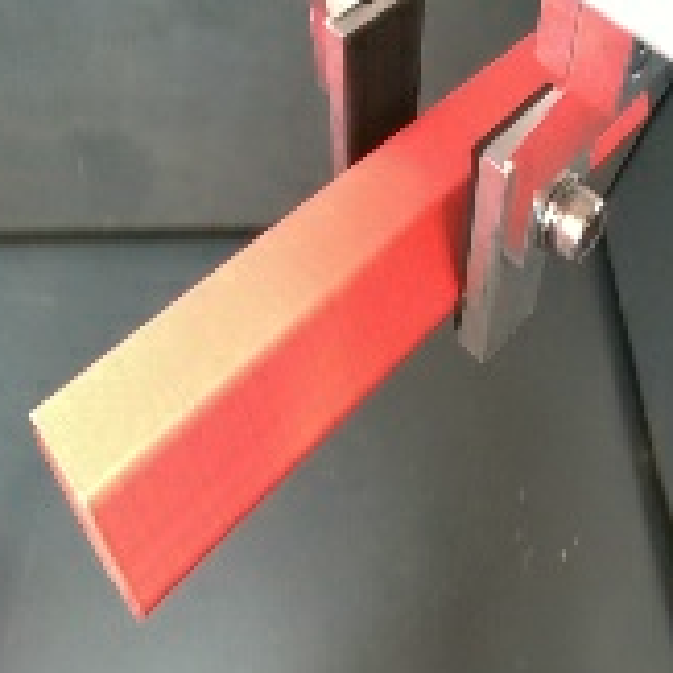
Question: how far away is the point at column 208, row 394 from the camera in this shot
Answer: 10.5 centimetres.

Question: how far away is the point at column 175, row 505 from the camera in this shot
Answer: 10.6 centimetres.

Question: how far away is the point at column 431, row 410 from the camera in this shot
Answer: 27.4 centimetres.

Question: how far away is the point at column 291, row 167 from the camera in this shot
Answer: 32.0 centimetres.

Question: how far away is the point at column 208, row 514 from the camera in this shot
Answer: 11.1 centimetres.

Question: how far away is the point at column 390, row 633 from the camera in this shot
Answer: 22.9 centimetres.

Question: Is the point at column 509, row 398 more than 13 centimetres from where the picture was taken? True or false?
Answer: True.

